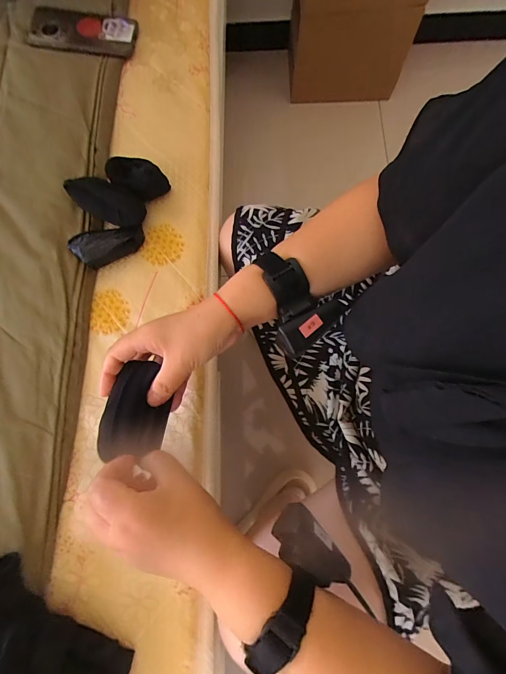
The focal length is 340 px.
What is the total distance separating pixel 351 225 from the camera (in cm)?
32.1

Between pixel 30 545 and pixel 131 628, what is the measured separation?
138mm

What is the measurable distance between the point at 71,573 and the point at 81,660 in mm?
77

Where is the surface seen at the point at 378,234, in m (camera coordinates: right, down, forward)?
(0.117, -0.096, 0.320)

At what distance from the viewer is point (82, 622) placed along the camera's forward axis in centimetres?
35.7

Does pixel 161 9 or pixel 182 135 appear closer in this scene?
pixel 182 135

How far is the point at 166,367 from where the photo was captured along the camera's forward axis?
0.316 meters

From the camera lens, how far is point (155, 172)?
1.538ft

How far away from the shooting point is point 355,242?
32.2cm

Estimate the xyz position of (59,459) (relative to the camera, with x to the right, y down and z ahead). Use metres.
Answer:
(-0.227, 0.143, 0.401)

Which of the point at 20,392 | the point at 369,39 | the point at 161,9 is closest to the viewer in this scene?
the point at 20,392

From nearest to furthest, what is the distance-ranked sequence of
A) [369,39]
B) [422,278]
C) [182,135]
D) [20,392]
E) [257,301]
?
[422,278] → [257,301] → [20,392] → [182,135] → [369,39]

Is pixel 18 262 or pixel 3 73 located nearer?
pixel 18 262

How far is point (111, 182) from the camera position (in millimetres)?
464

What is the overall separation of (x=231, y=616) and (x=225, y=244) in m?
0.409

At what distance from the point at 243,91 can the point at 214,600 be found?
1.102 meters

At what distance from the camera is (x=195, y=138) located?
50.1cm

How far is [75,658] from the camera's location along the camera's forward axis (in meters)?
0.324

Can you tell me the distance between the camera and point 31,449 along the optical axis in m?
0.391

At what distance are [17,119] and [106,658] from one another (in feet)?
2.257

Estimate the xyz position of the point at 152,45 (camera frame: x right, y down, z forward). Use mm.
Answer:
(-160, -462, 538)

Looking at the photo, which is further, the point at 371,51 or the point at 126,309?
the point at 371,51

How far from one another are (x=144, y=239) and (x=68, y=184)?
0.118 m
